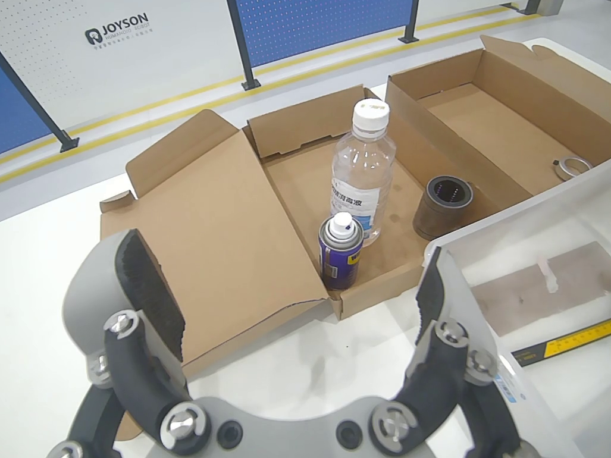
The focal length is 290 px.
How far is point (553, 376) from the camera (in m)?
0.264
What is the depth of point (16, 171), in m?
1.962
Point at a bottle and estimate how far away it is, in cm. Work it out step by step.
Pixel: (364, 154)
Edges: (332, 167), (392, 175)
Span in pixels = sqrt((392 - 332)^2 + (175 - 167)^2) = 61 px
Actual span ≈ 5.8 cm
Depth = focal length * actual span / span in pixels = 290 * 5.8 / 61 = 27.6 cm
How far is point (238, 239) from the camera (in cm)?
34.2
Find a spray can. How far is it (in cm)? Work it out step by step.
Pixel: (341, 235)
Edges: (320, 251), (359, 251)
Span in pixels = 359 - 320 = 39 px
Actual span ≈ 3.8 cm
Depth = focal length * actual span / span in pixels = 290 * 3.8 / 39 = 28.3 cm
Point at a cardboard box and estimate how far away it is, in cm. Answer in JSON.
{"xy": [505, 109], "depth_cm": 49.9}
